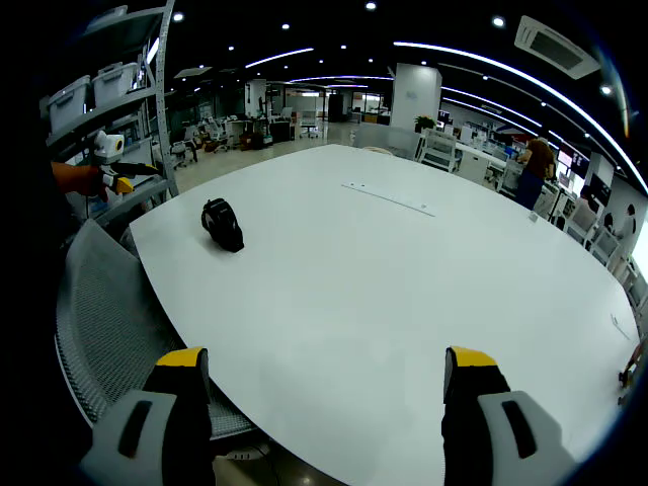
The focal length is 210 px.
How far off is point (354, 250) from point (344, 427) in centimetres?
29.6

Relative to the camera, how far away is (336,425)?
6.55 inches

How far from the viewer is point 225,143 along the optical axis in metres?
4.310

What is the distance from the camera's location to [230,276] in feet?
1.082

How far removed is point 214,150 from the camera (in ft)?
13.828

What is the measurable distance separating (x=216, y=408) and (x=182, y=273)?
252 mm

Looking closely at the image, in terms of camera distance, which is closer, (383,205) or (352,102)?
(383,205)

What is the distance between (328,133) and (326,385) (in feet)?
19.149

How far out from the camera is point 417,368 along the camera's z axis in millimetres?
218

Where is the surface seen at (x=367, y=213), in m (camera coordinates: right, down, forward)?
(0.100, -0.092, 0.511)

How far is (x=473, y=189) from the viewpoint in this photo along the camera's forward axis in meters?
0.762

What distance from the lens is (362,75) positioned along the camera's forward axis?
4656mm

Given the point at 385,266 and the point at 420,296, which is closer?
the point at 420,296

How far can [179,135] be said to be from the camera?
12.670ft

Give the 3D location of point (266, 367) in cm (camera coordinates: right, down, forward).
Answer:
(-7.0, 13.6, 21.8)

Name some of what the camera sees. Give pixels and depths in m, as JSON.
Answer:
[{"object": "tape measure", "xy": [221, 224], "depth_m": 0.351}]

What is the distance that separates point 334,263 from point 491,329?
0.295 metres

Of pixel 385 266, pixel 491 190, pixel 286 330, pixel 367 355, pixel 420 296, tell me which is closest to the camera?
pixel 367 355
